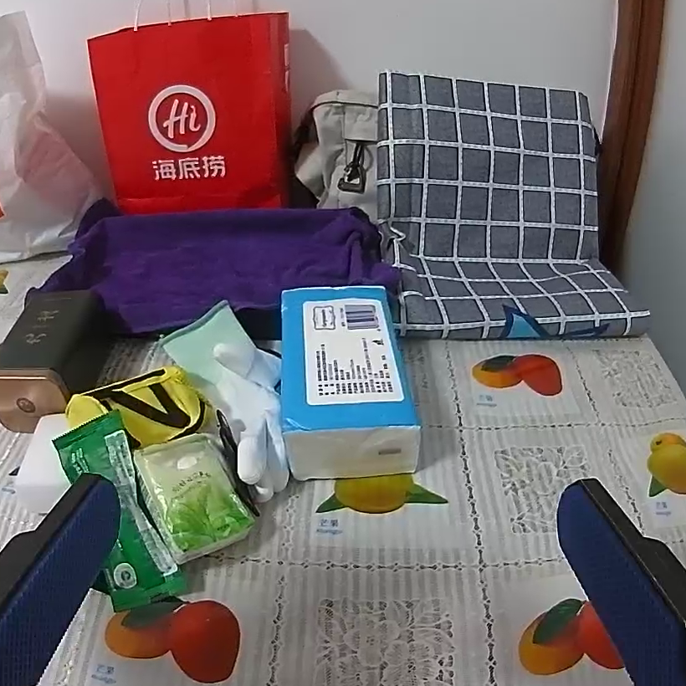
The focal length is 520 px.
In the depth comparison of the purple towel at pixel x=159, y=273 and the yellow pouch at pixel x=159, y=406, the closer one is the yellow pouch.
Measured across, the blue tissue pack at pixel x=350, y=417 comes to 86 mm.
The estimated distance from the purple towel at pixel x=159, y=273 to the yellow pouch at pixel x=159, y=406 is 235 mm.
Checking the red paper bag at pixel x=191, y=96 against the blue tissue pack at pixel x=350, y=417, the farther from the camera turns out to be the red paper bag.
